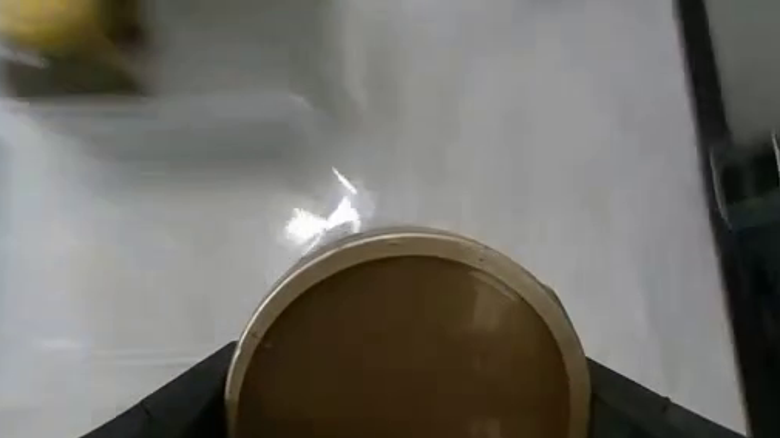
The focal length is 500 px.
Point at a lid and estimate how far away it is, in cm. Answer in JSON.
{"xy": [408, 389], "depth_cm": 8.2}
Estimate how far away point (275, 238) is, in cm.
32.3
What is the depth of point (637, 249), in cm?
32.4
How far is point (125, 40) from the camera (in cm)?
32.2
